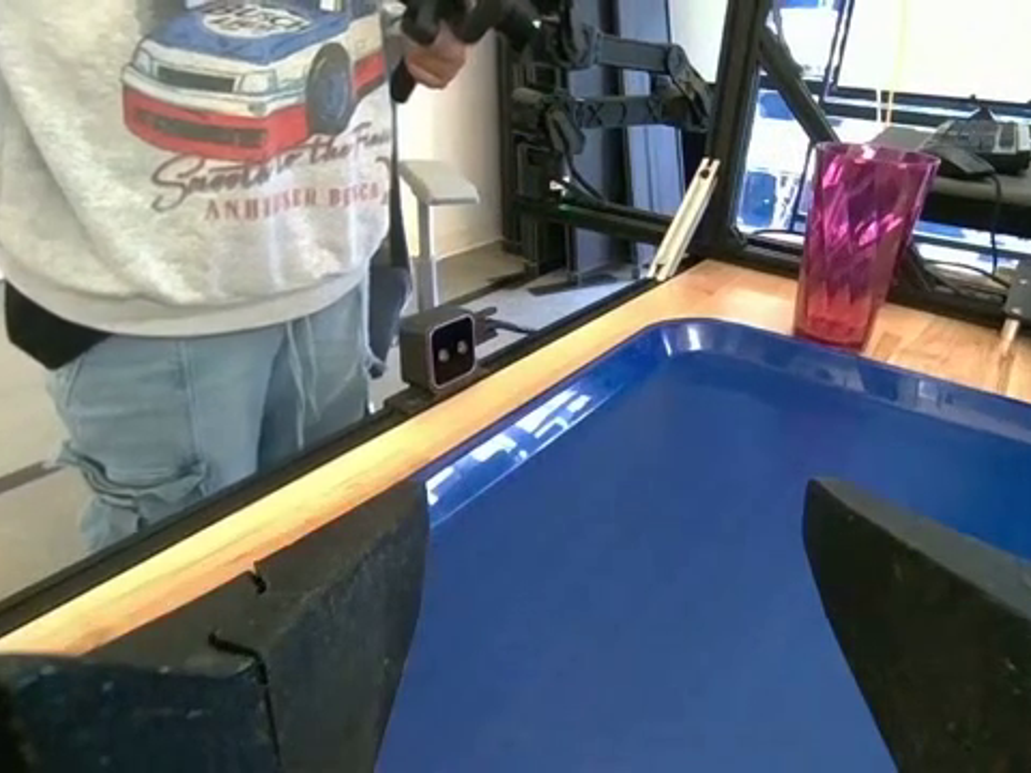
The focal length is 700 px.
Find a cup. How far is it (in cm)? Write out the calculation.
Position in the image: (873, 181)
Edges: (806, 240), (902, 253)
Size in pixels = √((902 − 806)² + (253 − 240)²) = 97 px
Real size ≈ 7.6 cm
Depth = focal length × real size ÷ size in pixels = 700 × 7.6 ÷ 97 = 54.8 cm
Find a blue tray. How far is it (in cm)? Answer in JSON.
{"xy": [623, 651], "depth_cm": 29.9}
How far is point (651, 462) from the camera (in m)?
0.428
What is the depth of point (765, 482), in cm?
41.6
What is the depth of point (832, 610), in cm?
9.8
